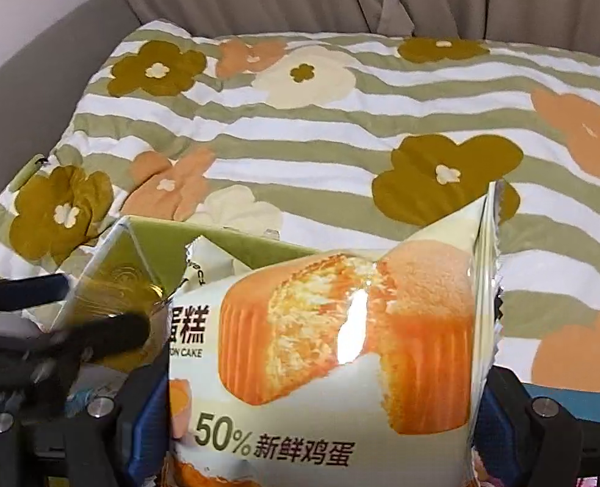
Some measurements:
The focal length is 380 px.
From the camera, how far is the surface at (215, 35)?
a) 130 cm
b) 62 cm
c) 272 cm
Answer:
a)
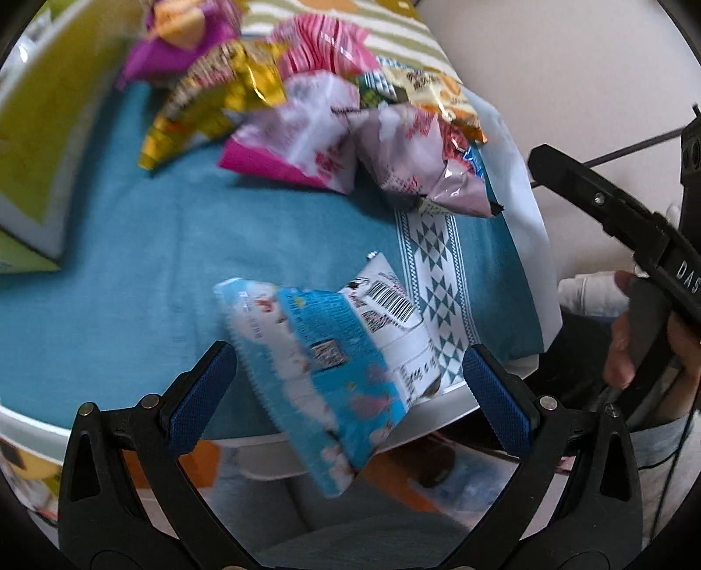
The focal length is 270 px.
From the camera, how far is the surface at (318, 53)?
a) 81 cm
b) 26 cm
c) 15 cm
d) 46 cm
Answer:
c)
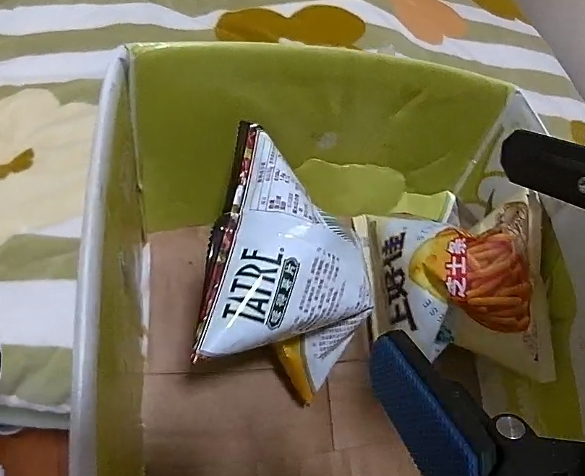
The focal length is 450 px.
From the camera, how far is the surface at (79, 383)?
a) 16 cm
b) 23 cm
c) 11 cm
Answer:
c)
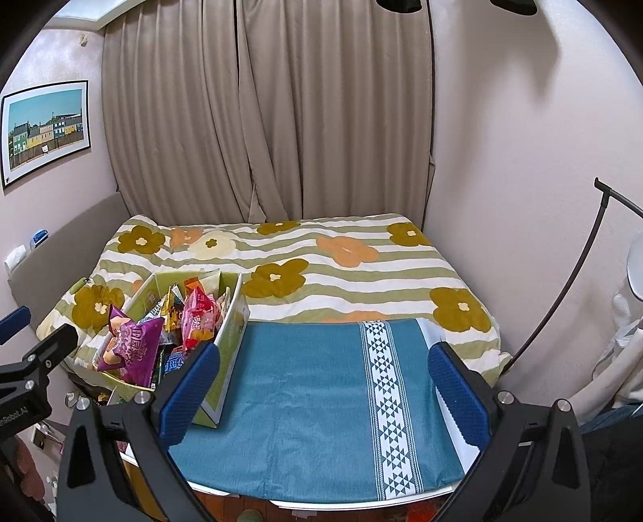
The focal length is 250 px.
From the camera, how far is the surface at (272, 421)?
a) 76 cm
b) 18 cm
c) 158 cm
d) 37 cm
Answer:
d)
